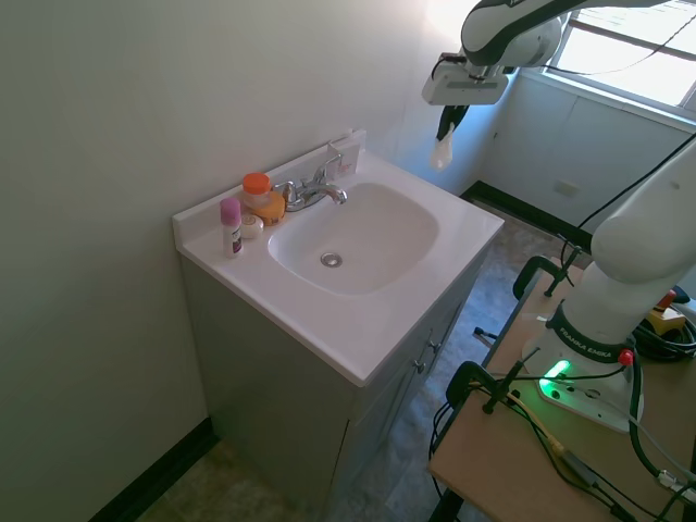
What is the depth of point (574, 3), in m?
0.59
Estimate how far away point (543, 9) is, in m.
0.62
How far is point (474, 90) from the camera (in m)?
0.91
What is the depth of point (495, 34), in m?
0.68
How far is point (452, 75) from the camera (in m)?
0.85
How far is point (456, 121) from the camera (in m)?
0.97
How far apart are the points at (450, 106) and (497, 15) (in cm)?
26.1
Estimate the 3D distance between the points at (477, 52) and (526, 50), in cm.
8.7
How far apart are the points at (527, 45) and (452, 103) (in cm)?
22.1
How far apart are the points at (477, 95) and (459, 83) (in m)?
0.07
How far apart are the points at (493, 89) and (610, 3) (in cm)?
34.6
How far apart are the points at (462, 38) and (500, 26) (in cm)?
7.4
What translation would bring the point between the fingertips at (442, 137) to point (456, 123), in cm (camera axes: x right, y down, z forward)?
2.4, -2.2, -3.5
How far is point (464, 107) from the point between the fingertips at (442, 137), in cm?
8.8
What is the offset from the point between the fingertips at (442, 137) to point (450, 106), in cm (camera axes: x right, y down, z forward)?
0.1, -4.5, -8.0
